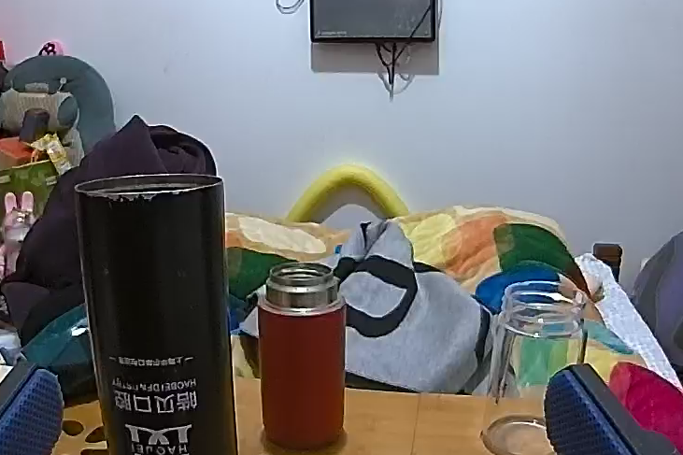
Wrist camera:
Operator: Looking from the camera, where would a wedge on the tall black cup stop it from drifting sideways into the red bottle at pixel <298, 304>, left or right?
1: right
2: left
Robot: 1: right
Operator: With fake shallow focus locked on the nearest part of the scene, which of the tall black cup or the red bottle at pixel <298, 304> would look crisper?
1: the tall black cup
2: the red bottle
Robot: 1: the tall black cup
Operator: Spin the picture a full turn in its own plane. Which side of the red bottle at pixel <298, 304> is the tall black cup on then, right or left?
1: right
2: left
Robot: 2: left
Operator: Imagine walking toward the camera from a point far beyond both objects along its line of sight. Which would you reach first, the tall black cup or the red bottle at pixel <298, 304>?
1: the red bottle
2: the tall black cup
Robot: 1: the red bottle
